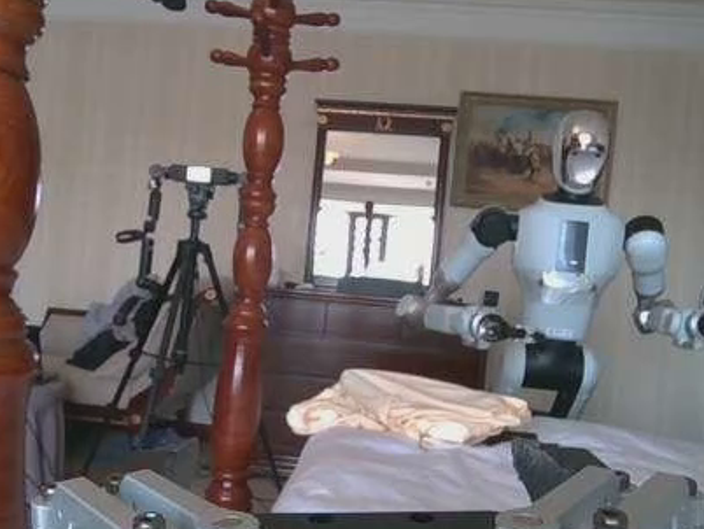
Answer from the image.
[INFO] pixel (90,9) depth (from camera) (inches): 152.0
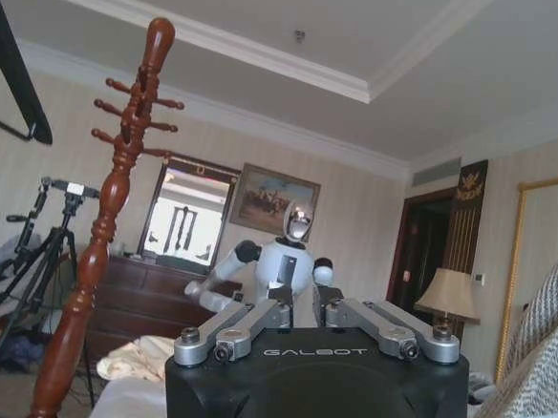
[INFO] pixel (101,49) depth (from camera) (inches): 123.9
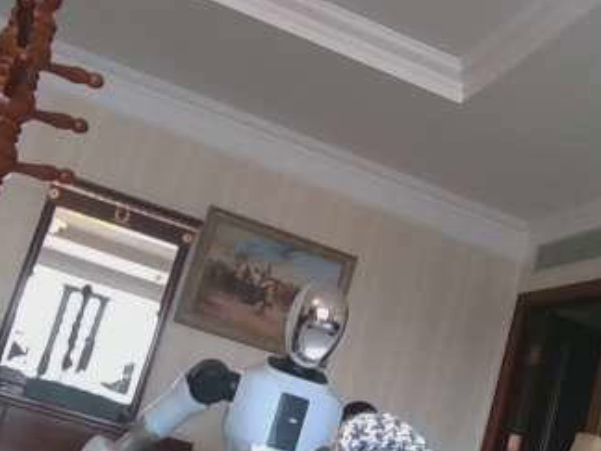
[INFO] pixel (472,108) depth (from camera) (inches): 121.3
